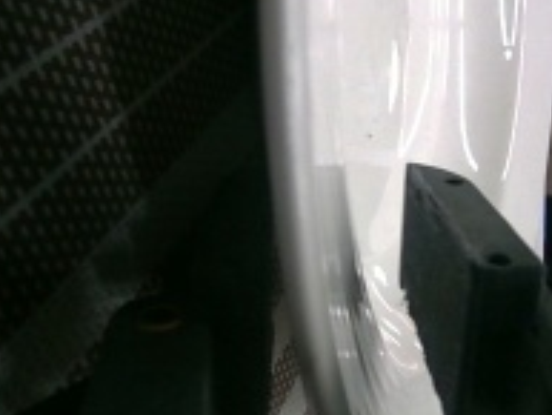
Checking the plate at (398, 4) against the point at (178, 207), the one with less depth is the point at (178, 207).
The point at (516, 253) and the point at (384, 198) differ in depth, and the closer of them is the point at (516, 253).
Looking through the camera, the point at (241, 316) is about 7cm away.
The point at (158, 127) lies at roughly 9cm from the camera.
The camera is separated from the point at (78, 344) by 8cm.
Along the camera's viewing axis, the point at (32, 316) is 8cm out.
